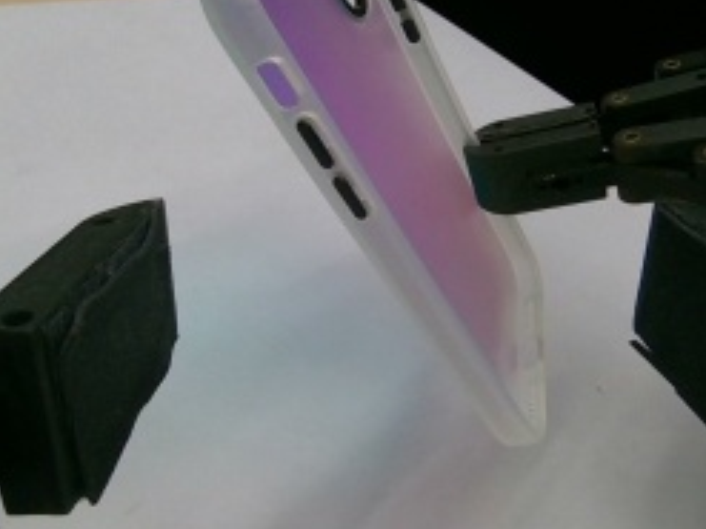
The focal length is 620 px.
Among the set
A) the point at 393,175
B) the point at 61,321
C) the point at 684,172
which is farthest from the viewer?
the point at 684,172

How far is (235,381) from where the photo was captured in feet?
0.754

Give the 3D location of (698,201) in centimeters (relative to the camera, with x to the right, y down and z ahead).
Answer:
(9.2, -1.7, 16.2)

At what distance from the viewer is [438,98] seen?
0.609 ft

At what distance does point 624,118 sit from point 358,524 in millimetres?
153

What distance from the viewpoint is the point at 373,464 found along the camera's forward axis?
0.224 metres

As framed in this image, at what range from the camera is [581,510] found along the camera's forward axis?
23.6 cm

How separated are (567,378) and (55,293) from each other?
0.252m

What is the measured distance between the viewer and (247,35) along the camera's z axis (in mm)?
107

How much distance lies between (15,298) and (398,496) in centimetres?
17.1

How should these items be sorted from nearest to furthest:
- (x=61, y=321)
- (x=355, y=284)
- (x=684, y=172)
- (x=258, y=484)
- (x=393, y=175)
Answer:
(x=61, y=321)
(x=393, y=175)
(x=684, y=172)
(x=258, y=484)
(x=355, y=284)

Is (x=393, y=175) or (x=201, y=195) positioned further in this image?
(x=201, y=195)

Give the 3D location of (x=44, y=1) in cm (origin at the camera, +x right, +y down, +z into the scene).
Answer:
(-20.7, -17.7, 41.0)

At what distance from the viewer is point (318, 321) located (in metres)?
0.263

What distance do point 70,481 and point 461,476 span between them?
179mm

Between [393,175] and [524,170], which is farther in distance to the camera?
[524,170]

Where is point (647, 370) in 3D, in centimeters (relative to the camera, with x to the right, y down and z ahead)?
(14.6, 5.2, 30.5)

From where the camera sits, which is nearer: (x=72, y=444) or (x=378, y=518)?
(x=72, y=444)

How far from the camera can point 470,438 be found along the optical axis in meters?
0.244

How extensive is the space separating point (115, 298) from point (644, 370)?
11.24 inches

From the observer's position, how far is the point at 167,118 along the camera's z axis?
1.082ft

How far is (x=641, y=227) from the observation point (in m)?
0.407

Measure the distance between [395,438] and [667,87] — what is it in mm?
151
